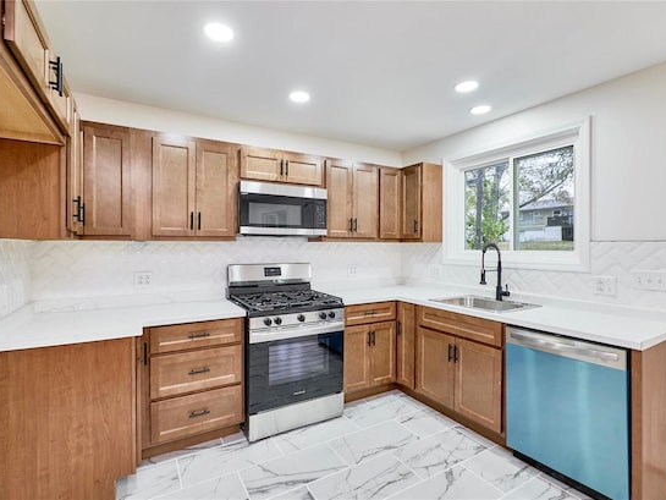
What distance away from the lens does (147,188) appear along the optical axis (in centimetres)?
245

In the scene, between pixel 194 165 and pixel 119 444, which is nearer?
pixel 119 444

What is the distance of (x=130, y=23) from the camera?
1.69 meters

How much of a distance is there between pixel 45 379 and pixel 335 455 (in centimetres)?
170

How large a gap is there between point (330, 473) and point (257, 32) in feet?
8.22

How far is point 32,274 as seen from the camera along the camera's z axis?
2.35 m

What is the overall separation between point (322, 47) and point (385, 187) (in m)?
1.82

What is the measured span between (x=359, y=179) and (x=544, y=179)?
61.2 inches

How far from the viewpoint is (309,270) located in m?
3.38

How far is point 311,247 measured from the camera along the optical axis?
3.47 metres

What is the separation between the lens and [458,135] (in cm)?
340

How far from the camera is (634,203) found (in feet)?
7.23

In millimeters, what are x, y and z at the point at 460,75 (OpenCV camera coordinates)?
(806, -1112, 2225)

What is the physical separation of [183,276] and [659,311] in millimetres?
3250

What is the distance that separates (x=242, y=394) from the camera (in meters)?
2.46

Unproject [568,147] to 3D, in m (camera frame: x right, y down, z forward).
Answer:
(1.77, -0.77, 2.65)

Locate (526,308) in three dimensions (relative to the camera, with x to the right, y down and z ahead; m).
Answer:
(1.39, 0.42, 2.53)

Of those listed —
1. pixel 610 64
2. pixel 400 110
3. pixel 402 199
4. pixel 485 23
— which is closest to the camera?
pixel 485 23

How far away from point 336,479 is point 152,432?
46.9 inches

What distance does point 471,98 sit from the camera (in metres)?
2.58

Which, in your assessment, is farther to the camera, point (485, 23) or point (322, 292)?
point (322, 292)

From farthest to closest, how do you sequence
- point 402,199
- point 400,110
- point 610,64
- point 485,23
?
point 402,199, point 400,110, point 610,64, point 485,23

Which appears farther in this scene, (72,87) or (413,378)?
(413,378)
